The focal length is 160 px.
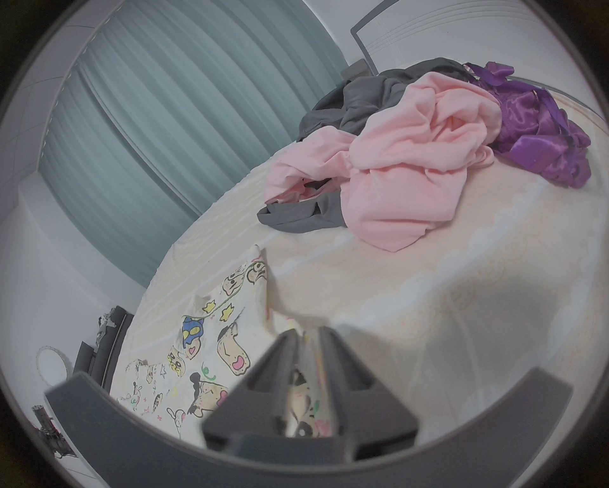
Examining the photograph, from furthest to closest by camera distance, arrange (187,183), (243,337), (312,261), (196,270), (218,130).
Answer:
(187,183) → (218,130) → (196,270) → (312,261) → (243,337)

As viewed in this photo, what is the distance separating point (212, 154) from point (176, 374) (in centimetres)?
138.7

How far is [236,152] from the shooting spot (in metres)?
1.109

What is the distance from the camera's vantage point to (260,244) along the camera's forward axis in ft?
0.766

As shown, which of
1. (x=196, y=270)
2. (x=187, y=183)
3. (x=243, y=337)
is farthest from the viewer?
(x=187, y=183)

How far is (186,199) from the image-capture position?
1.212 meters

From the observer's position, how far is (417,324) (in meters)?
0.075

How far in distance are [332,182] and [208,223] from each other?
2.014 ft

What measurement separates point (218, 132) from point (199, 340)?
4.475 ft

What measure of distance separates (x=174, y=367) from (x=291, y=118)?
1.416 metres

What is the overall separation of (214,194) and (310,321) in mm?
1454

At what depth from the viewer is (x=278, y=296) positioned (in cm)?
14.8

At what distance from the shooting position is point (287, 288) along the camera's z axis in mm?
148

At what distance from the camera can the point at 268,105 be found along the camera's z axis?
95.1 centimetres

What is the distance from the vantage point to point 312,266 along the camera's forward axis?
0.150 metres

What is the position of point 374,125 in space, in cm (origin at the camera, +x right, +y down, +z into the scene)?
(5.8, -9.8, 11.0)

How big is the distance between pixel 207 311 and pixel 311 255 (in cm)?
15.3

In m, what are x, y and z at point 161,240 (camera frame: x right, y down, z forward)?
(-1.446, -0.041, 1.346)

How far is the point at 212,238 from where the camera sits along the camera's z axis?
43.5 centimetres

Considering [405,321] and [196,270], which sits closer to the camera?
[405,321]

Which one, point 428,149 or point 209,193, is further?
point 209,193

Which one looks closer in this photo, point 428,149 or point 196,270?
point 428,149

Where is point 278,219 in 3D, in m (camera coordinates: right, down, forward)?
(-0.035, -0.035, 0.222)
